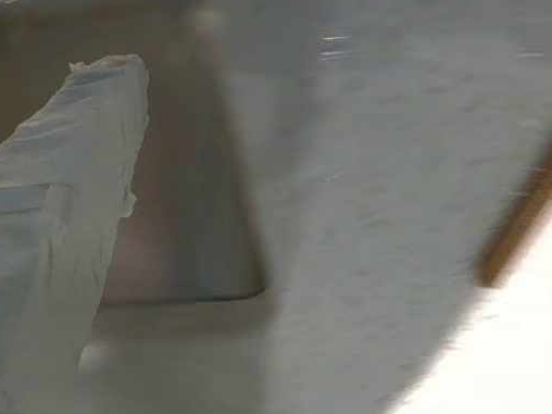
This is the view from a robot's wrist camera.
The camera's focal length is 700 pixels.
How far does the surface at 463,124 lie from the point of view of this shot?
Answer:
about 16.4 centimeters
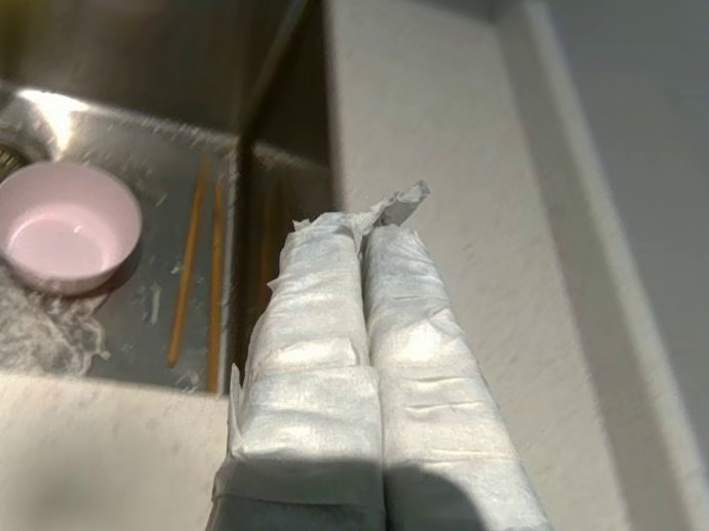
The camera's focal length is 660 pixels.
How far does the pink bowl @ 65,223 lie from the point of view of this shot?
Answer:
about 58.5 centimeters
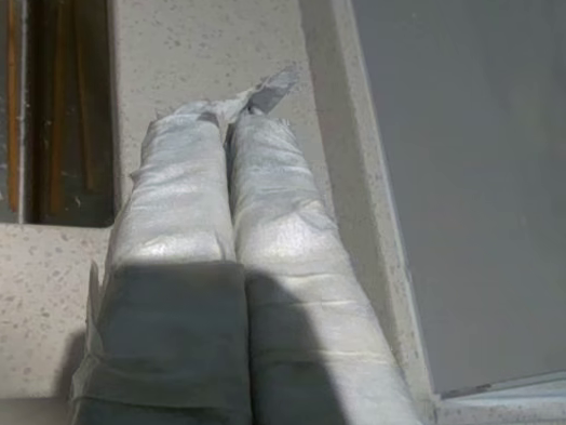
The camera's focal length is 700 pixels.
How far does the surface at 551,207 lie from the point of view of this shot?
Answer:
about 37.8 centimeters
